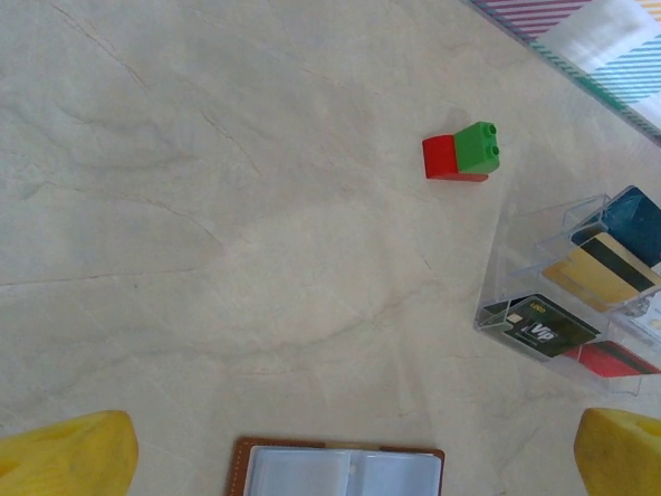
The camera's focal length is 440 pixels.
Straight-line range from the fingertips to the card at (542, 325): 30.6 centimeters.
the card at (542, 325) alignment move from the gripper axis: 15.6 centimeters right, 12.6 centimeters down.
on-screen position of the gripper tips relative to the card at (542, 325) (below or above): Below.
